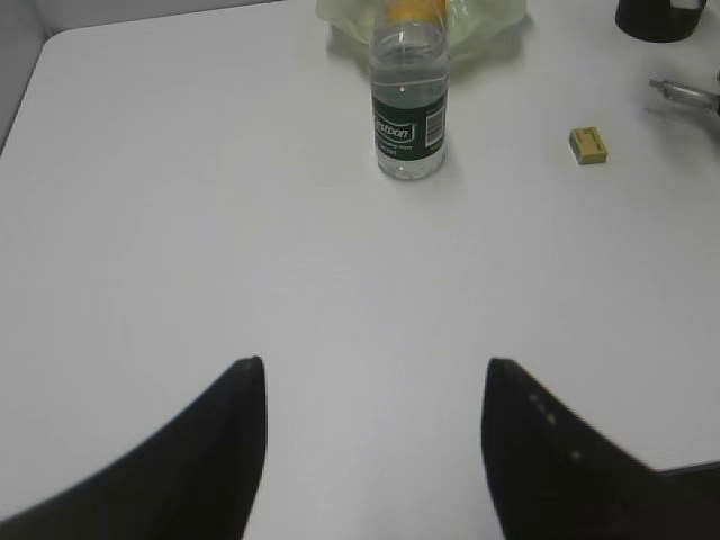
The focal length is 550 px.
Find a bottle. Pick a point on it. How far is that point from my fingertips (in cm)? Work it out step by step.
Where the fingertips would meet: at (372, 412), depth ≈ 12.0 cm
Bottle: at (408, 44), depth ≈ 37.7 cm
Forward = object depth - fingertip depth = 37.7 - 12.0 = 25.7 cm
Right of the fingertips ≈ 3.0 cm
Down from the fingertips ≈ -17.4 cm
Total distance = sqrt(forward^2 + right^2 + down^2) = sqrt(25.7^2 + 3.0^2 + (-17.4)^2) = 31.2 cm
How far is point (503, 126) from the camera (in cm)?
49.6
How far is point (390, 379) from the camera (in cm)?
35.5
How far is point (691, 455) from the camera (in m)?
0.316
